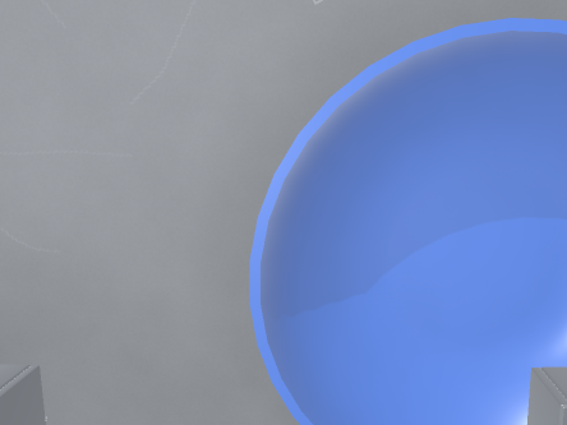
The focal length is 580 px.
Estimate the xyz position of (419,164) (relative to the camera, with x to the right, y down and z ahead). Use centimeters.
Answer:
(4.3, -1.5, 18.5)

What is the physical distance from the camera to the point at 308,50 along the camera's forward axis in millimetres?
184

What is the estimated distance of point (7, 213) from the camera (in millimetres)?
200

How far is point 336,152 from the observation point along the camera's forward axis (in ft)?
0.559

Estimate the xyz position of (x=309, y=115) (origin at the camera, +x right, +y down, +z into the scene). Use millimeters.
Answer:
(9, -31, 188)

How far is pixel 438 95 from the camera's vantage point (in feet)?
0.556

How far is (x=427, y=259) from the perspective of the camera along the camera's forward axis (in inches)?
7.50

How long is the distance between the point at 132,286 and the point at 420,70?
11.8cm

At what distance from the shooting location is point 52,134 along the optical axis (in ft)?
0.638

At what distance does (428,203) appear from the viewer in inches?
7.36

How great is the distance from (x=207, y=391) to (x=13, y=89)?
11.8 centimetres

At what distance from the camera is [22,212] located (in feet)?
0.656

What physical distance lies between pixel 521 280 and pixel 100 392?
0.500 ft
